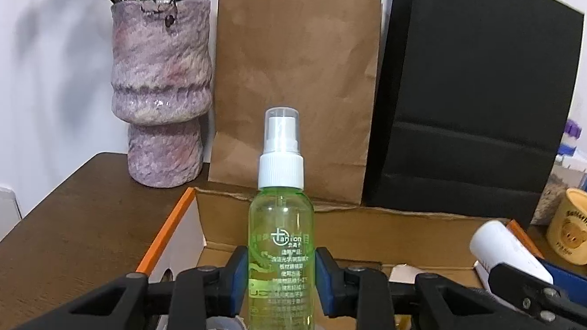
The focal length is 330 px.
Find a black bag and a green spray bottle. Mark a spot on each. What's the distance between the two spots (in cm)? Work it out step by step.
Black bag: at (478, 71), depth: about 30.9 cm
Green spray bottle: at (280, 220), depth: about 13.6 cm
Difference across the image: about 25.9 cm
Depth difference = 30.9 - 13.6 = 17.3 cm
Total distance = sqrt(difference across the image^2 + depth difference^2) = sqrt(25.9^2 + 17.3^2) = 31.1 cm
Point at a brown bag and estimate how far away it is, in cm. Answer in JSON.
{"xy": [300, 47], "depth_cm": 36.8}
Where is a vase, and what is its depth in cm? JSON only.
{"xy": [160, 79], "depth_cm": 33.6}
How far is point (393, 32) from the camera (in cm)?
35.0
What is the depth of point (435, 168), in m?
0.362
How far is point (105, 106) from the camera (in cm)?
49.0
